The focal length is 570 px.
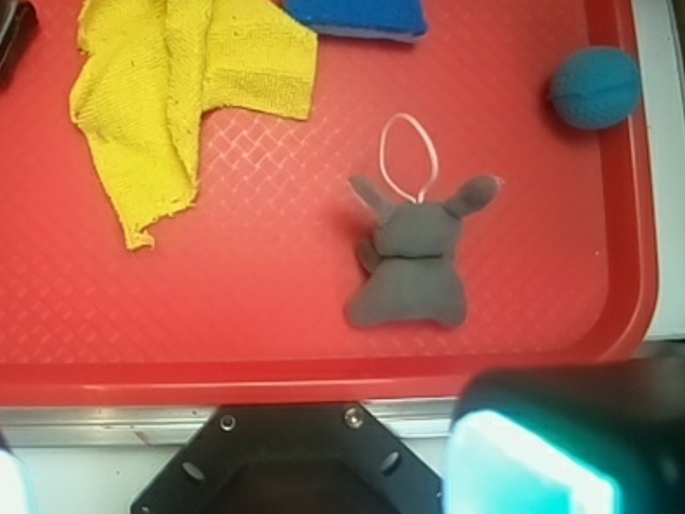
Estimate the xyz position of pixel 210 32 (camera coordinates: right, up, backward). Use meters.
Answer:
(-0.059, 0.104, -0.256)

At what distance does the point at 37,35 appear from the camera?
26.5cm

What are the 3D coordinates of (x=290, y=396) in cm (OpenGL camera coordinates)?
(-2.4, -6.6, -27.0)

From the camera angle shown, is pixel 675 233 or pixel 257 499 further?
pixel 675 233

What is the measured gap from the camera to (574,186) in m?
0.311

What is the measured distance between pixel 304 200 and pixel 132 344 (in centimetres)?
10.9

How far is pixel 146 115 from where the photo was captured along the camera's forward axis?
0.850ft

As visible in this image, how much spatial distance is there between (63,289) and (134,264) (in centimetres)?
3.7

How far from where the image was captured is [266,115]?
0.281 meters

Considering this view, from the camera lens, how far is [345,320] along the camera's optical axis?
0.285 m

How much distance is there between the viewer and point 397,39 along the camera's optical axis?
287 millimetres

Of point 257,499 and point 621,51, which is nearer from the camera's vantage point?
point 257,499

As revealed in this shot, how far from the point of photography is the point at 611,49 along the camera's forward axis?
0.934ft

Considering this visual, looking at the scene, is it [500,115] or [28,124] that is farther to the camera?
[500,115]

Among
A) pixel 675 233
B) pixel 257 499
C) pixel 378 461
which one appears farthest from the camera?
pixel 675 233

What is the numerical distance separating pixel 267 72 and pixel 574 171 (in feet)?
0.541

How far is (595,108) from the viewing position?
0.286 meters

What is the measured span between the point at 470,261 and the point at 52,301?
20.7 cm

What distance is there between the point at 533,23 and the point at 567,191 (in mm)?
90

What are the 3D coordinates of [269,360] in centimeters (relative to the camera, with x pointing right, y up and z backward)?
(-3.5, -5.0, -27.8)

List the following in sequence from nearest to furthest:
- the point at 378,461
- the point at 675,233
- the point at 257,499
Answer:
the point at 257,499 → the point at 378,461 → the point at 675,233

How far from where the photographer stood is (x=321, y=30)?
278 millimetres

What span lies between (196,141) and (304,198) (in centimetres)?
5.9
